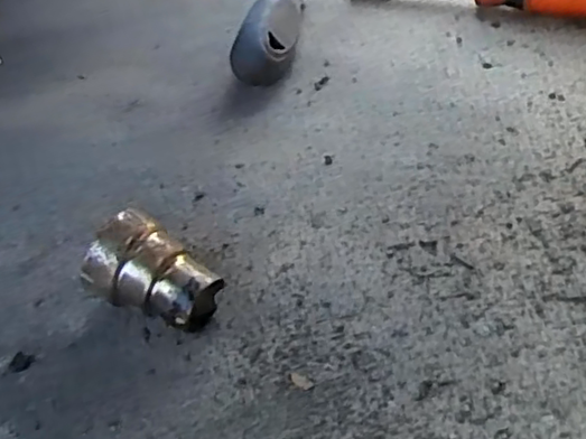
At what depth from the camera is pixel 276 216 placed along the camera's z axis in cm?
31.7

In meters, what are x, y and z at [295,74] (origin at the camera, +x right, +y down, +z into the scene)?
(0.001, -0.077, 0.386)

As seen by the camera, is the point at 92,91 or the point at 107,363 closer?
the point at 107,363

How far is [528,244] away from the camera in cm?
29.3

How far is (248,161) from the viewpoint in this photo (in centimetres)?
34.5

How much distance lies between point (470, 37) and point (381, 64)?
0.053 metres

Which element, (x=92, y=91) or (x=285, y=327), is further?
(x=92, y=91)

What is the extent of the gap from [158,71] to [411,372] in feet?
0.741

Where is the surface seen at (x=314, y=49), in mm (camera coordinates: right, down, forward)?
(12, -94, 400)

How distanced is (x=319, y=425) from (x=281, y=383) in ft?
0.067

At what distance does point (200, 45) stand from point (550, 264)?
0.232m

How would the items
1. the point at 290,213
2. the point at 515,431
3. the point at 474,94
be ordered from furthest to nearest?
the point at 474,94, the point at 290,213, the point at 515,431

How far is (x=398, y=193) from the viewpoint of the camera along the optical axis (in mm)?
319

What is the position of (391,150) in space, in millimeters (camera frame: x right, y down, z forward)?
(45, -32, 338)

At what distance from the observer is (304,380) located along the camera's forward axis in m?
0.261

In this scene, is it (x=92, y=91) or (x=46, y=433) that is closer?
(x=46, y=433)

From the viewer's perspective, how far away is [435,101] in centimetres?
36.0

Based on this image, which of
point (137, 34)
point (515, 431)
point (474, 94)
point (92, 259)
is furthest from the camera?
point (137, 34)

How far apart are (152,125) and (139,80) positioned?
1.57 inches

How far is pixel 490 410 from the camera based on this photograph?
9.73 inches

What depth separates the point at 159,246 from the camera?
10.75 inches

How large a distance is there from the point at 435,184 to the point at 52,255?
16.7 cm

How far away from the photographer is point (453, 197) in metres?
0.314
